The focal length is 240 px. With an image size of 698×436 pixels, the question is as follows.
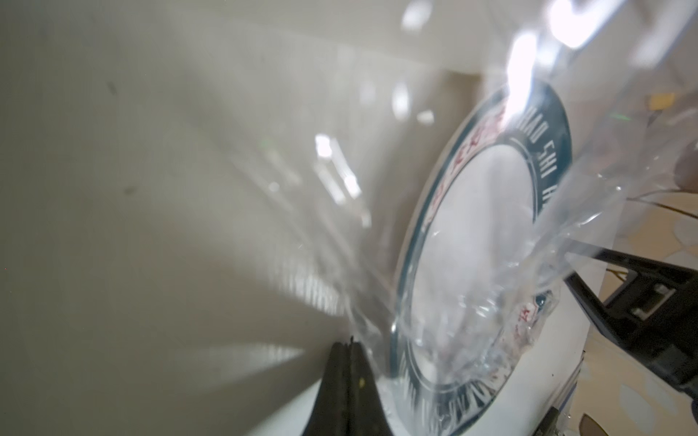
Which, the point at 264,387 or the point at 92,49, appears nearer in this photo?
the point at 92,49

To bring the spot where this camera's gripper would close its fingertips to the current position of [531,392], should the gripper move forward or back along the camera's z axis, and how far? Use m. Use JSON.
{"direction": "forward", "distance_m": 0.207}

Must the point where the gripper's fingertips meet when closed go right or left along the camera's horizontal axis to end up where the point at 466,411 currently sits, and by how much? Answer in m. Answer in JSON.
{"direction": "right", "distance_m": 0.079}

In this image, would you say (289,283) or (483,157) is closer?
(289,283)

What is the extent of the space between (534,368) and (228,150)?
1.260 feet

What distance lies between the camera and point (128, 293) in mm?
53

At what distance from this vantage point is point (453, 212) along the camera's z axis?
0.106 m

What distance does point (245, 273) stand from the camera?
0.221 ft

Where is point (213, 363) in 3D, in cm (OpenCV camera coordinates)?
(-3.8, 3.9, 6.8)

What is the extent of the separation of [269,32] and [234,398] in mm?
93

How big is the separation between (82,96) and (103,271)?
1.22 inches

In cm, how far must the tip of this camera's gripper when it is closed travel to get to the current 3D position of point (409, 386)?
4.8

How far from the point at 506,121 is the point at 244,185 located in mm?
118

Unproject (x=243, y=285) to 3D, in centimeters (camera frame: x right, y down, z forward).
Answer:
(-2.9, 1.8, 6.8)

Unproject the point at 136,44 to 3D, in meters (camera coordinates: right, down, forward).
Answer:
(-0.038, -0.029, 0.044)

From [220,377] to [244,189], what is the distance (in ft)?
0.172

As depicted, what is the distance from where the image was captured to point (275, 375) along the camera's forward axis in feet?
0.265

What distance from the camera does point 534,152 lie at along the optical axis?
0.464ft

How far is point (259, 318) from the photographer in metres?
0.073

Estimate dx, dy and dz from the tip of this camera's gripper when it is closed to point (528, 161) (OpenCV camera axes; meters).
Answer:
(0.103, -0.080, 0.044)

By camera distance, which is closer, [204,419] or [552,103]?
[204,419]

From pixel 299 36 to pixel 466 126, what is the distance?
0.069 meters

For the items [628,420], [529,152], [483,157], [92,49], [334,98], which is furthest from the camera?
[628,420]

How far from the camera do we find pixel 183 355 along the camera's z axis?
0.207ft

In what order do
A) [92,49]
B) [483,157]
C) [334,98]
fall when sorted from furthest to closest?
[483,157], [334,98], [92,49]

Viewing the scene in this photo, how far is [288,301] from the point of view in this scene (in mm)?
77

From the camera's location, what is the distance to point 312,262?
7.8 centimetres
